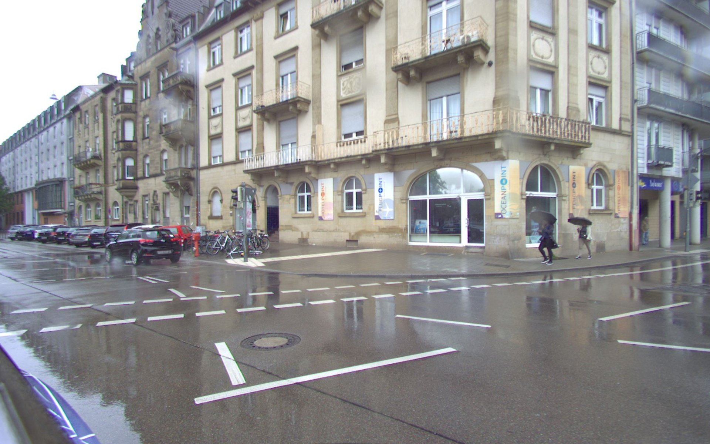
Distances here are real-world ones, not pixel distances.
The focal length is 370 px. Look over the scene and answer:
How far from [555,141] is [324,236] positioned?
38.7ft

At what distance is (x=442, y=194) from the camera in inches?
638

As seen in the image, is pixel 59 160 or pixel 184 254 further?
pixel 59 160

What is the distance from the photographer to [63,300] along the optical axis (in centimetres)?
759

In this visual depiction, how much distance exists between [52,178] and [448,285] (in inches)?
2430

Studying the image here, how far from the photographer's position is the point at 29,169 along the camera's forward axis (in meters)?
63.0

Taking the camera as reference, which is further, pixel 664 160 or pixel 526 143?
pixel 664 160

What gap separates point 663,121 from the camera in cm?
1998

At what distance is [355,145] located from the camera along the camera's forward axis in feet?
61.2

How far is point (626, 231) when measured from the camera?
17.8m

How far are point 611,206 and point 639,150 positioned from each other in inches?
160

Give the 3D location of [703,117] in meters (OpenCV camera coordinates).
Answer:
(19.76, -5.60, 20.61)

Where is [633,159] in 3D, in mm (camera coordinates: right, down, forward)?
(13917, -2918, 18066)

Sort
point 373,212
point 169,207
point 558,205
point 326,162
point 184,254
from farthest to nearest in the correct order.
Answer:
1. point 169,207
2. point 326,162
3. point 373,212
4. point 558,205
5. point 184,254

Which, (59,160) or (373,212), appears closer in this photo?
(373,212)

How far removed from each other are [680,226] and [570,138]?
22.0 meters

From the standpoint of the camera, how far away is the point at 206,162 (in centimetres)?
2804

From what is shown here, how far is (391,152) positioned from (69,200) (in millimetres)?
51765

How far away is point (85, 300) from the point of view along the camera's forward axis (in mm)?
7522

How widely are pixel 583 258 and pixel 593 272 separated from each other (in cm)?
76

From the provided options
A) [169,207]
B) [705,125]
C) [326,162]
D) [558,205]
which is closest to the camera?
[558,205]

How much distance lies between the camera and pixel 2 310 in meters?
6.78

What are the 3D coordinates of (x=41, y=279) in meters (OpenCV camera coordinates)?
(-9.34, 1.72, 11.18)
